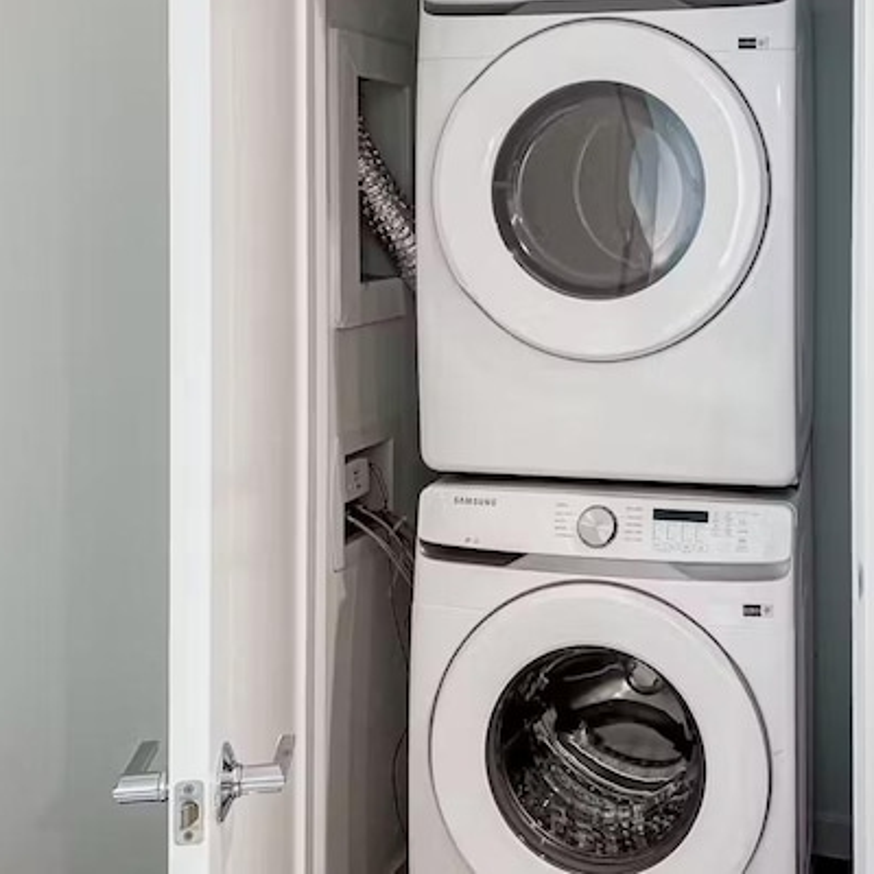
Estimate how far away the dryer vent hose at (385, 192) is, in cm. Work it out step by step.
Edges: (360, 115), (412, 288)
Real span: about 29.3 cm
Span in the image = sqrt((412 - 360)^2 + (288 - 115)^2) = 181 px
Focal length: about 1390 px
Depth = focal length * real span / span in the image = 1390 * 29.3 / 181 = 225.0 cm
